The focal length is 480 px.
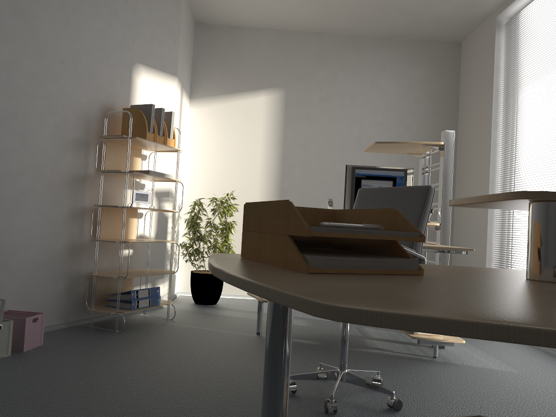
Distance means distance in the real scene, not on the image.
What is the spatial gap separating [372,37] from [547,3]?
189 centimetres

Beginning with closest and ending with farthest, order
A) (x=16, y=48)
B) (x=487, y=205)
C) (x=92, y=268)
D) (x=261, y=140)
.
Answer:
(x=487, y=205) < (x=16, y=48) < (x=92, y=268) < (x=261, y=140)

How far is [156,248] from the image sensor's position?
432cm

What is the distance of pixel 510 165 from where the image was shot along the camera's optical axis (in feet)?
14.8

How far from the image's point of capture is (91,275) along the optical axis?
3.42 meters

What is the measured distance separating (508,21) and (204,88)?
3.11 meters

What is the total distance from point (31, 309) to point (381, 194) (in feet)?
7.81

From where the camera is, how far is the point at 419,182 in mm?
3955

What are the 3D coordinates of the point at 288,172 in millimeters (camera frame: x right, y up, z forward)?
(111, 392, 5304)

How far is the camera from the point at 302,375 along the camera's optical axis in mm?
2336

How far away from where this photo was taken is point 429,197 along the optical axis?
235 centimetres

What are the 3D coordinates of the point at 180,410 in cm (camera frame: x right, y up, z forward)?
(-41, -86, 204)

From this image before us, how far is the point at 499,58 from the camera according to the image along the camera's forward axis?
4615 mm

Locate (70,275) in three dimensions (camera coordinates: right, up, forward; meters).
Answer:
(-1.49, -0.48, 3.45)

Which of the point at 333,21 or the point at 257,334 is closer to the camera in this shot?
the point at 257,334

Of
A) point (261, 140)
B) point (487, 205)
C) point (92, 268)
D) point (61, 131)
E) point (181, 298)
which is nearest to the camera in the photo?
point (487, 205)

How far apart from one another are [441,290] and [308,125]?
483cm

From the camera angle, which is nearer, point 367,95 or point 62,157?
point 62,157

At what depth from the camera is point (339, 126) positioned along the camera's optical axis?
17.5 feet

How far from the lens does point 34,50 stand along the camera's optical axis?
312cm

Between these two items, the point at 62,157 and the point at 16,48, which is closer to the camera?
the point at 16,48

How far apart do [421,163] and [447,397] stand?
2053 millimetres

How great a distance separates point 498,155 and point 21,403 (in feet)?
14.1
